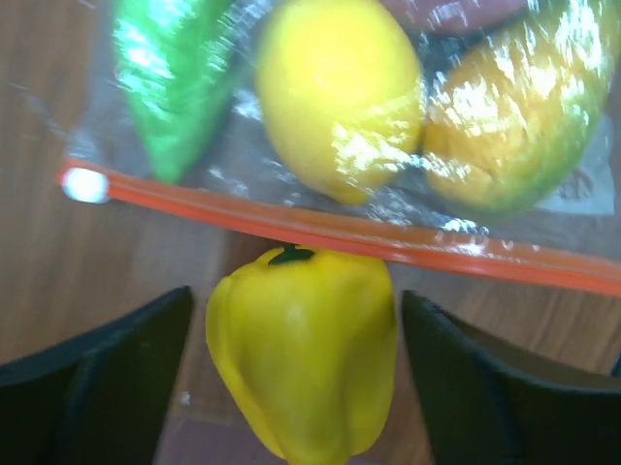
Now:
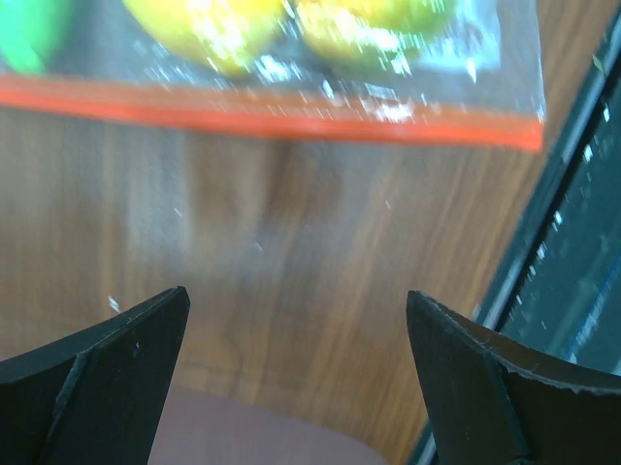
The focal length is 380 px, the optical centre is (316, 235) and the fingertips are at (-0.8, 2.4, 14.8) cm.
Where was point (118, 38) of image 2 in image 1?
[253, 163]
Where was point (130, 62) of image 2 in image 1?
[258, 182]
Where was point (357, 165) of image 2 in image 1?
[447, 286]
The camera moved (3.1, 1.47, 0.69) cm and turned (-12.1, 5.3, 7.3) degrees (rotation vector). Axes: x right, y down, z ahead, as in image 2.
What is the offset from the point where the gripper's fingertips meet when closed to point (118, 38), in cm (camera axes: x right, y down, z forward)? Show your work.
Same point in image 1: (253, 163)
Lens distortion: small
Corrected for the turn = (253, 163) rotated by (12.1, -5.3, -7.3) degrees = (196, 85)
Disparity in x = 196 - 118 = 78 px
Pixels from centre = 196 - 316 = -120 px
Depth = (focal length × move right - pixels from centre × move ahead) / disparity = (380 × 3.1 - (-120) × 0.69) / 78 = (1178 - (-82.8)) / 78 = 1260.8 / 78 = 16.2 cm
Right of the camera ≈ -8.6 cm
Down from the camera ≈ -8.6 cm
Offset = (right, down, depth) - fingertips = (-8.6, -8.6, 16.2) - (-0.8, 2.4, 14.8) = (-7.8, -11.0, 1.4) cm
Would the fingertips close on that exact spot? no
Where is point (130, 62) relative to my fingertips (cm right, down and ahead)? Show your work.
Same point in image 1: (258, 182)
Lens distortion: small
Corrected for the turn = (258, 182) rotated by (12.1, -5.3, -7.3) degrees = (205, 106)
Disparity in x = 205 - 130 = 75 px
Pixels from centre = 205 - 316 = -111 px
Depth = (focal length × move right - pixels from centre × move ahead) / disparity = (380 × 3.1 - (-111) × 0.69) / 75 = (1178 - (-76.59)) / 75 = 1254.59 / 75 = 16.7 cm
Right of the camera ≈ -8.3 cm
Down from the camera ≈ -7.8 cm
Offset = (right, down, depth) - fingertips = (-8.3, -7.8, 16.7) - (-0.8, 2.4, 14.8) = (-7.5, -10.2, 1.9) cm
Would the fingertips close on that exact spot? no
